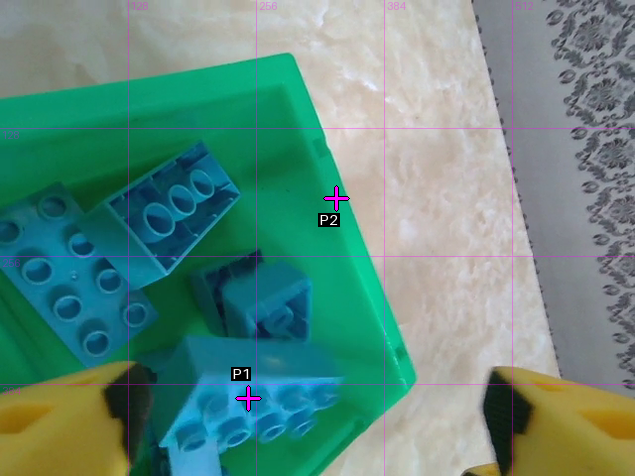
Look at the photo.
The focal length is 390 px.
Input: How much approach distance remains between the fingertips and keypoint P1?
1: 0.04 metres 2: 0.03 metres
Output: 2
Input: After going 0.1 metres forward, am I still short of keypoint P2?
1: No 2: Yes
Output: 1
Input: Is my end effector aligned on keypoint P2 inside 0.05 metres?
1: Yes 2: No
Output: 1
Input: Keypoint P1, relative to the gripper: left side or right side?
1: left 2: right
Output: 1
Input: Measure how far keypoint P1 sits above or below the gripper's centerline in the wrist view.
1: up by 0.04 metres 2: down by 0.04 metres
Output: 2
